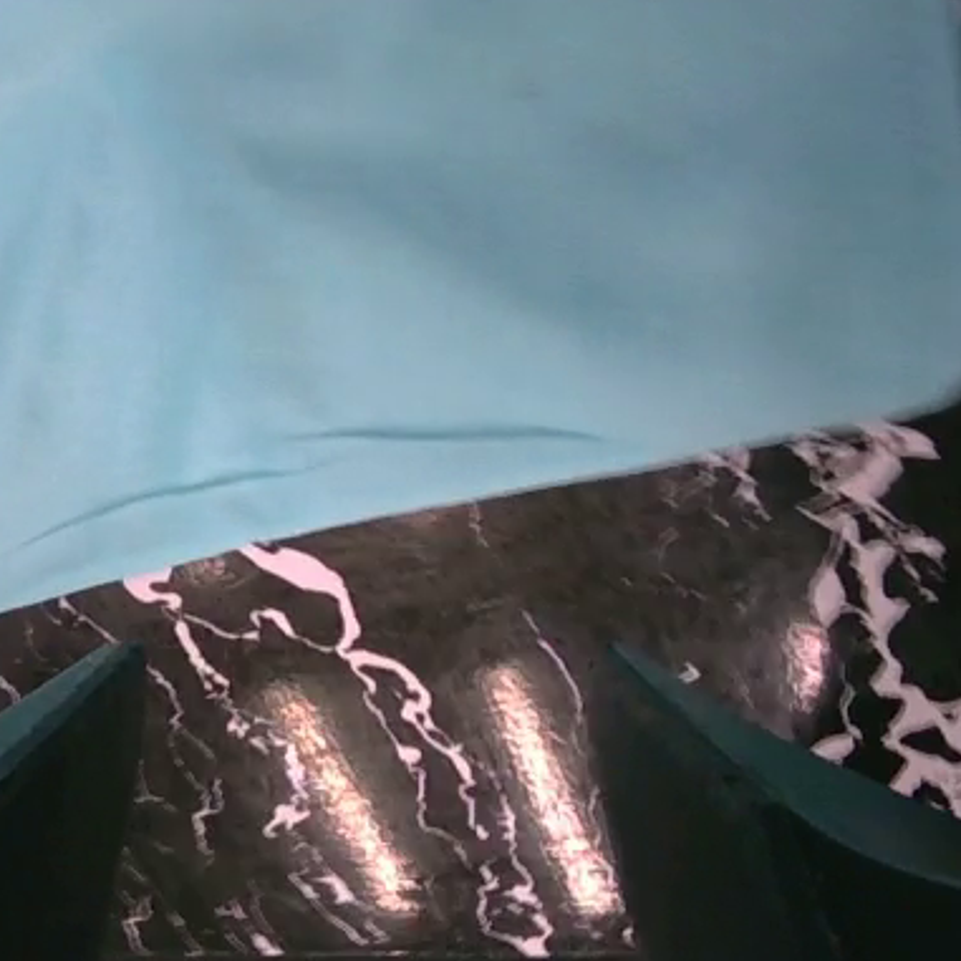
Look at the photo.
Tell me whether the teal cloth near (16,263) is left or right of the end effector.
left
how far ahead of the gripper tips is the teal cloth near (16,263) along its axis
111 mm
